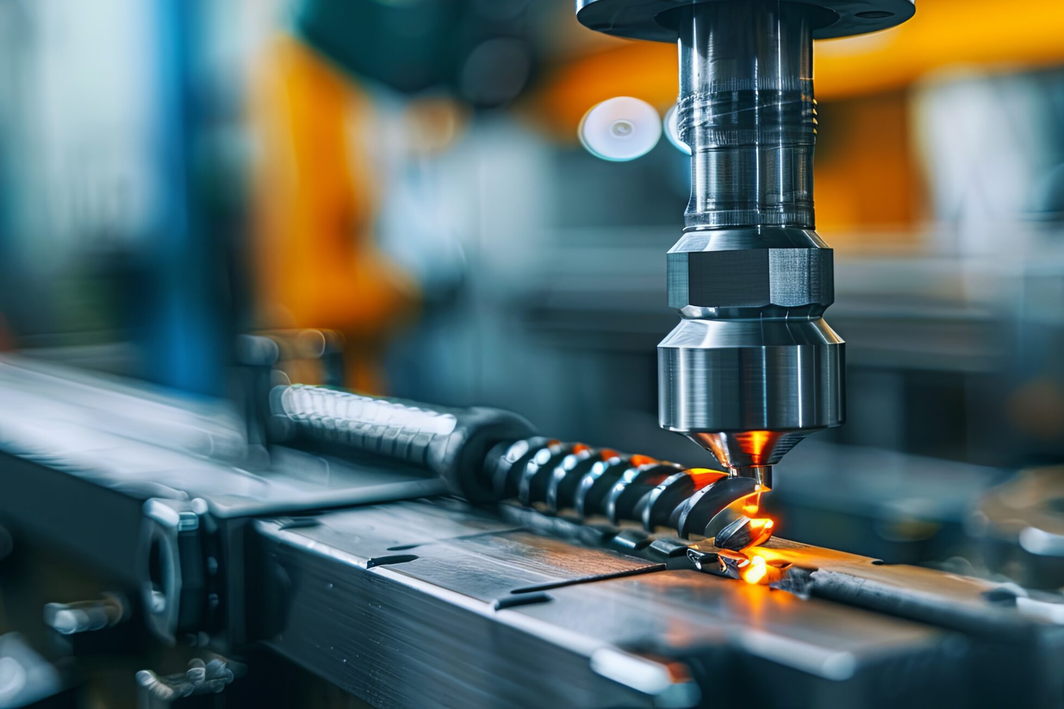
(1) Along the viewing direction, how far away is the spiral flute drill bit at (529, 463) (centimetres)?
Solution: 46.1 centimetres
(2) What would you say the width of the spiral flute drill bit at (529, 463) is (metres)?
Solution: 0.020 metres
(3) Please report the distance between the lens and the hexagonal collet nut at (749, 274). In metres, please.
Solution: 0.375 metres
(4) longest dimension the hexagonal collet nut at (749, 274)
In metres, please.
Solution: 0.036 metres
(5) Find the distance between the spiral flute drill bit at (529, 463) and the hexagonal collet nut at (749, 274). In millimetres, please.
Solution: 113 millimetres
